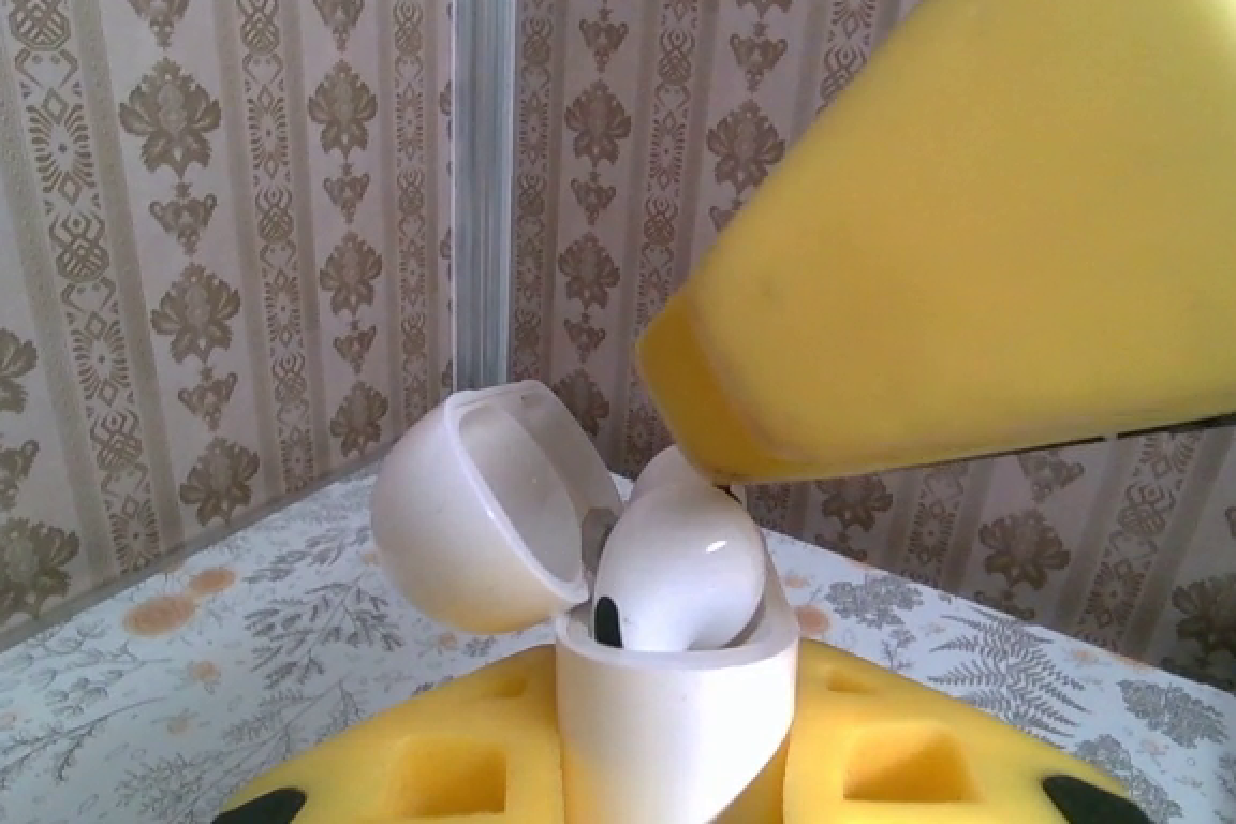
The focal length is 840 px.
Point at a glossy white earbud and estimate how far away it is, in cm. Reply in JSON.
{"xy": [687, 558], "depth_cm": 7.3}
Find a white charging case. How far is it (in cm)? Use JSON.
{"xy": [670, 737], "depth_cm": 6.6}
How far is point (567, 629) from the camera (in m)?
0.07
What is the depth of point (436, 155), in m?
0.76
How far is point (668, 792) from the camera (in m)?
0.07
